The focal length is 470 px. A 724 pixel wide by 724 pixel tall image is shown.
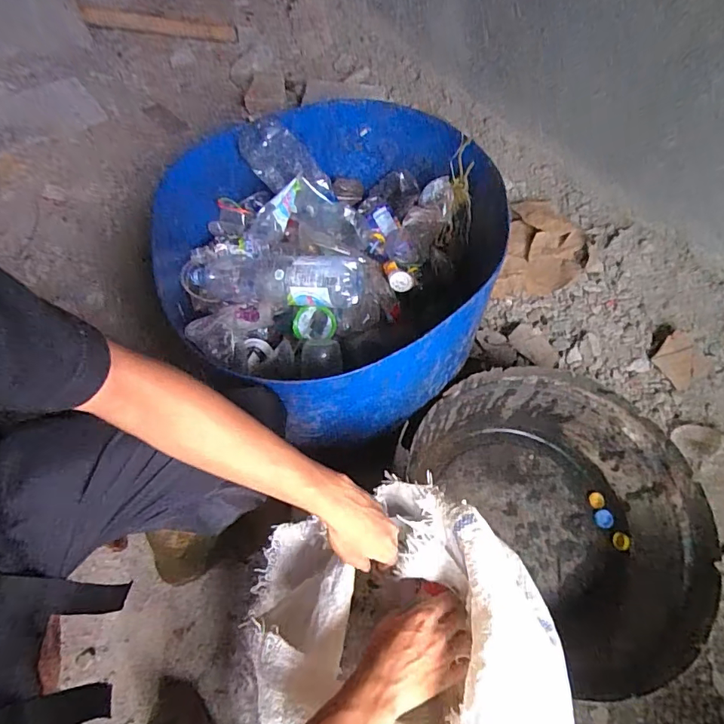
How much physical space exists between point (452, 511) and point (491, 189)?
0.56 meters

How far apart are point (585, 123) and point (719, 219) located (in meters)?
0.42

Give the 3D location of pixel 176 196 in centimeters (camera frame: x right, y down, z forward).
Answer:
(-36.1, -32.1, 90.6)

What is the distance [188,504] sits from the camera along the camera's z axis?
1.797 ft

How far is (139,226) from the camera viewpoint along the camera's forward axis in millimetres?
1319

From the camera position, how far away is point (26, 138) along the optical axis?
1438mm

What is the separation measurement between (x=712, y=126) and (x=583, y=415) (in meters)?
0.77

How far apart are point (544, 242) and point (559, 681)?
3.371 feet

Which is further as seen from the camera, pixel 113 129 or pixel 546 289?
pixel 113 129

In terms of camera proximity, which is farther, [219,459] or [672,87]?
[672,87]

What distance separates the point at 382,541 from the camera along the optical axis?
49.7 cm

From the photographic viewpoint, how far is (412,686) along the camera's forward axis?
44.5cm

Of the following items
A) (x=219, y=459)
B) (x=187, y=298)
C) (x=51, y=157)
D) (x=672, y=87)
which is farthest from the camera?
(x=51, y=157)

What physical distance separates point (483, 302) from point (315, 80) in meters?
1.26

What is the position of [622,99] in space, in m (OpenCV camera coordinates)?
(0.674, -0.678, 1.206)

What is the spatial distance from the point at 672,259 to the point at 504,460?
2.335ft

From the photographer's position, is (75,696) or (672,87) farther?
(672,87)

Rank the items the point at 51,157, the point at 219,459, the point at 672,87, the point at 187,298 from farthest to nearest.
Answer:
the point at 51,157 > the point at 672,87 > the point at 187,298 > the point at 219,459

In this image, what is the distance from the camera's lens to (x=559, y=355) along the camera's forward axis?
107.8 centimetres

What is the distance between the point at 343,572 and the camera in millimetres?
550

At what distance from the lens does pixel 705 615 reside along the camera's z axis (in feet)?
2.24

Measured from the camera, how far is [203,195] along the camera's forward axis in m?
0.92

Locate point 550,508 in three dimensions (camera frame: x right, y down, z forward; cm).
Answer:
(37.9, 29.4, 93.5)
